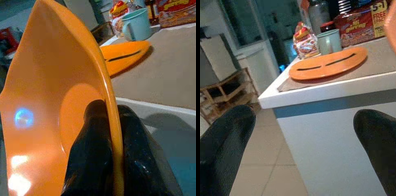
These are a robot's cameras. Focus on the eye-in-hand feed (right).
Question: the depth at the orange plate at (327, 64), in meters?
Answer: From the lens, the orange plate at (327, 64) is about 0.471 m away.

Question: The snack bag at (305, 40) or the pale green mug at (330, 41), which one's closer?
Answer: In this photo, of the pale green mug at (330, 41) and the snack bag at (305, 40), the one closer to the camera is the pale green mug.

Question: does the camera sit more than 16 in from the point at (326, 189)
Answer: Yes.

